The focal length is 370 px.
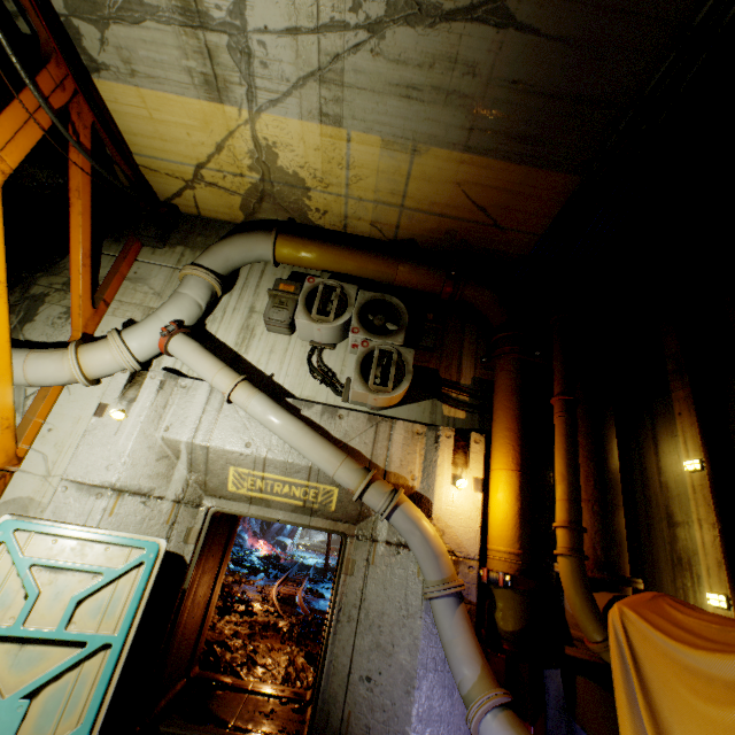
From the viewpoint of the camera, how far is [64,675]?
3408 mm

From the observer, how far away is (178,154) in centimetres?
554

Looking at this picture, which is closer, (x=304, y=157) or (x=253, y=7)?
(x=253, y=7)

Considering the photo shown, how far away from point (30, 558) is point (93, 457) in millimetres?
1175

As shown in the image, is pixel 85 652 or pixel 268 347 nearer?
pixel 85 652

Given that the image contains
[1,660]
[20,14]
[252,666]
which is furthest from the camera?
[252,666]

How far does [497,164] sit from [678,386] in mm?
3699

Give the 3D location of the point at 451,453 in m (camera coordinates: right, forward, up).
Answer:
(1.13, 4.93, -1.15)

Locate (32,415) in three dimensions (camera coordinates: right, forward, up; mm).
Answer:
(-4466, 4902, -636)

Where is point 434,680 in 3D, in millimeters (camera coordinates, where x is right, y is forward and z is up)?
(718, 3930, -3346)

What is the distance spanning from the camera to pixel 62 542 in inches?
153

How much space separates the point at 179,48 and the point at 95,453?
4894mm

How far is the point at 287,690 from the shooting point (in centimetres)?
568

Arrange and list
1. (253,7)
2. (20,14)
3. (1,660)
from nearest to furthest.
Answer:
(1,660)
(253,7)
(20,14)

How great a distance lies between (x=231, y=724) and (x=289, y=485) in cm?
299

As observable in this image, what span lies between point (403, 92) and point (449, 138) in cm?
78

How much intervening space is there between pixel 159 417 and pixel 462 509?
4.14 m

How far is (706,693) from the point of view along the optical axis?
8.00ft

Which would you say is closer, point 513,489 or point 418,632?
point 418,632

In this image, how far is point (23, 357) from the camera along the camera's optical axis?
14.8ft

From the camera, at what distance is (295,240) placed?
229 inches

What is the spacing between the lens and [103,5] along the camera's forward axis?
3982 millimetres

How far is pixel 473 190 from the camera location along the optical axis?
205 inches
